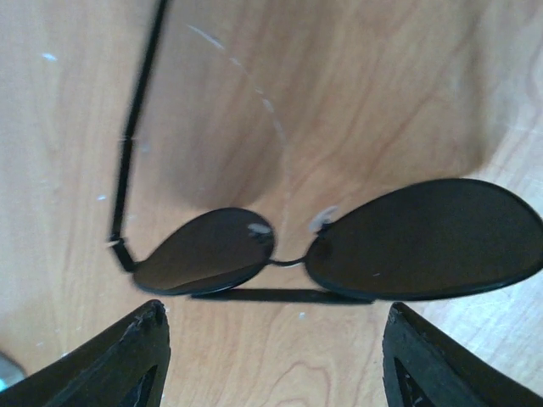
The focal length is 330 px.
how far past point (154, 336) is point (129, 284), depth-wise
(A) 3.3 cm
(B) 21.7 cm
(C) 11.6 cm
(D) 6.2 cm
C
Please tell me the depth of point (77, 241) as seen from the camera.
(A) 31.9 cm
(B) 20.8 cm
B
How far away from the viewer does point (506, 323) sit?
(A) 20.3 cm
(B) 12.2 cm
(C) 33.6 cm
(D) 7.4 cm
B
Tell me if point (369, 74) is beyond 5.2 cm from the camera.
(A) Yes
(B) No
A
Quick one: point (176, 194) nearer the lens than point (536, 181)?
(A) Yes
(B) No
B
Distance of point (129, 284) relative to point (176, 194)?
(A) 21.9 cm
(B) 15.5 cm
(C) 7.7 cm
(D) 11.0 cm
C
